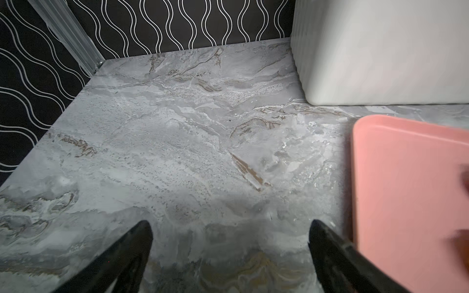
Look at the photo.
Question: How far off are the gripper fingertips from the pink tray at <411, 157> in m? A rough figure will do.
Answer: 0.19 m

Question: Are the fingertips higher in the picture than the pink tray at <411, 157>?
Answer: no

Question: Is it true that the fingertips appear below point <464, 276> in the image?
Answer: no

